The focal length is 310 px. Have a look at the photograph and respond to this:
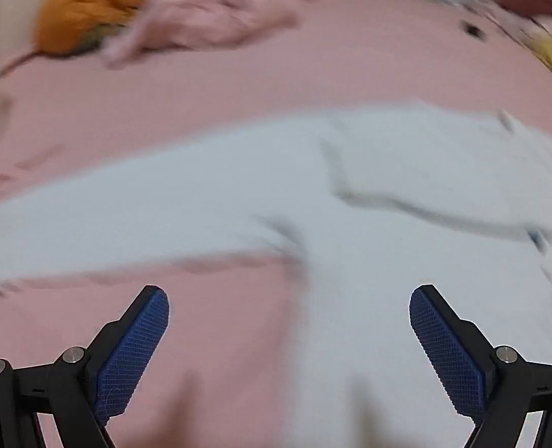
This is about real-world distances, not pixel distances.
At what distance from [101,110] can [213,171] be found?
10.47 inches

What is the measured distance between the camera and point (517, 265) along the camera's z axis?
0.214 meters

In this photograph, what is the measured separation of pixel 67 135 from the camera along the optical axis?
0.357 metres

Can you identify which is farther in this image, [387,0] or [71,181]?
[387,0]

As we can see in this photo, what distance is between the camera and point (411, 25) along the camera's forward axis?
703mm

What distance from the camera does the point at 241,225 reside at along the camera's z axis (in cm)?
24.7

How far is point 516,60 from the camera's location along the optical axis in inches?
23.95

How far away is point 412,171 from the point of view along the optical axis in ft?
0.953

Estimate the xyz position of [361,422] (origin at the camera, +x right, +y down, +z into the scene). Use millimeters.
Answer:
(50, 121, 157)

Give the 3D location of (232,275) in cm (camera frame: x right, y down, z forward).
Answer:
(-3.2, 3.8, 22.6)

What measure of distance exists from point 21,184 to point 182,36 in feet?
1.405

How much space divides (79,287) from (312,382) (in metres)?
0.186

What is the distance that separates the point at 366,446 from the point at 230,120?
1.171 ft

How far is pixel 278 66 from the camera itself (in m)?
0.473

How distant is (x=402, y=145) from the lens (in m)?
0.317

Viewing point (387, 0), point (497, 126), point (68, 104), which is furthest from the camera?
point (387, 0)

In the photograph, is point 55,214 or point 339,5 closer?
point 55,214

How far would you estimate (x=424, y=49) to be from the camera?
0.562 m

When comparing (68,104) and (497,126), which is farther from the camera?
(68,104)

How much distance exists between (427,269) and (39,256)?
0.334 m

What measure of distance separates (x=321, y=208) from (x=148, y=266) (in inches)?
5.81

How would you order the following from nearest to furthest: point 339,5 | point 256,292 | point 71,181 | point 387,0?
1. point 256,292
2. point 71,181
3. point 339,5
4. point 387,0

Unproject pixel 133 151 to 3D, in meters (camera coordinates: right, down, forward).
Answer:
(-0.164, -0.080, 0.328)
